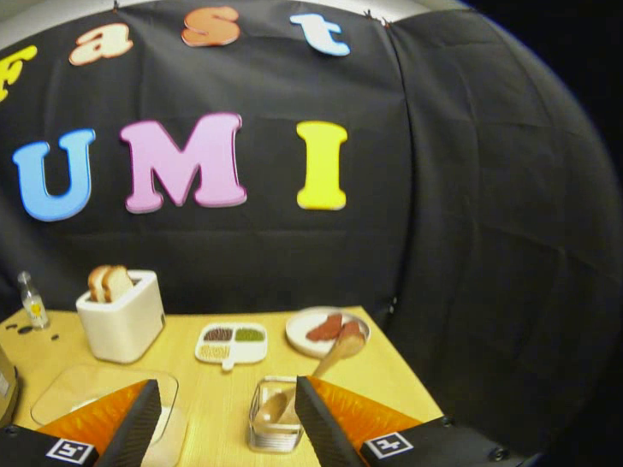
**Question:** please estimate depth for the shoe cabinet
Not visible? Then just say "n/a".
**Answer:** n/a

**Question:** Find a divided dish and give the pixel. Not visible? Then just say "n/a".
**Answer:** column 231, row 344

